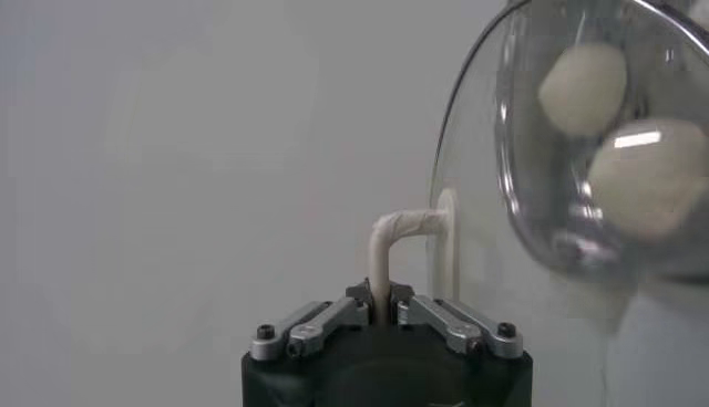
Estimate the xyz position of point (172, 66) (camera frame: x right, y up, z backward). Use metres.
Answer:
(-0.258, 0.194, -0.507)

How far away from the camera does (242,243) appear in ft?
1.698

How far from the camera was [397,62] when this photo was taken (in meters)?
0.526

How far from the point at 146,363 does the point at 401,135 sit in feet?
1.595

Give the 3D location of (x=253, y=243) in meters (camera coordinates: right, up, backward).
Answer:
(-0.147, -0.055, -0.518)

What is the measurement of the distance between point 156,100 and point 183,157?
88 millimetres

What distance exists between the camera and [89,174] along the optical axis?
50.7 centimetres

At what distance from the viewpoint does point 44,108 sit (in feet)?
1.647

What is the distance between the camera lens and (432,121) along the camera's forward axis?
530mm

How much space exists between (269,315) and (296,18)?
1.385 feet

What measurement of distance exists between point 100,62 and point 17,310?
366mm

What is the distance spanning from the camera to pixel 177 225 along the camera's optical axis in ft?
1.680

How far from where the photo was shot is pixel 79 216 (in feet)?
1.668

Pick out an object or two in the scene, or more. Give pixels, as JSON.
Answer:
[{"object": "lid glass", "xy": [532, 210]}]

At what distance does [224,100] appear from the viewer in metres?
0.509
